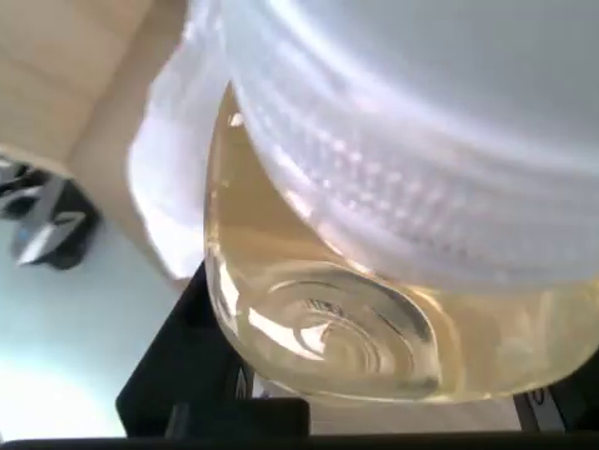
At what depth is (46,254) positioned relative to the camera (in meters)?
1.838

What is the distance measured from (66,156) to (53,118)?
6.2 cm

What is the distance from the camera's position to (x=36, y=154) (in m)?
0.674

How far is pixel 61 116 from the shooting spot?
26.34 inches

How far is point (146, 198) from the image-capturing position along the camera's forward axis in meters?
0.425

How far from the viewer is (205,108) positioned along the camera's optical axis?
48.4 centimetres

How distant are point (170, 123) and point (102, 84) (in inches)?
11.32

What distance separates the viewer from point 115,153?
2.007 ft

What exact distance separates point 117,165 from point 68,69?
184 millimetres

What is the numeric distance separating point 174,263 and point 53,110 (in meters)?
0.419

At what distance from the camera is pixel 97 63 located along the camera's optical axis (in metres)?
0.664

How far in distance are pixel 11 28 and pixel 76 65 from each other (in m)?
0.087

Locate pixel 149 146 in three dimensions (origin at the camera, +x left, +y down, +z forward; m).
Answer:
(0.164, -0.086, 0.462)

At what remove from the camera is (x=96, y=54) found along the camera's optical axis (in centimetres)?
65.7

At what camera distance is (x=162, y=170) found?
0.450 m

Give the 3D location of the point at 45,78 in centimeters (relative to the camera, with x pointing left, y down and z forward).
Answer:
(37.4, -21.8, 63.1)

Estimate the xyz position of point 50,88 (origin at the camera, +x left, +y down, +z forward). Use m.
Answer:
(0.372, -0.206, 0.641)
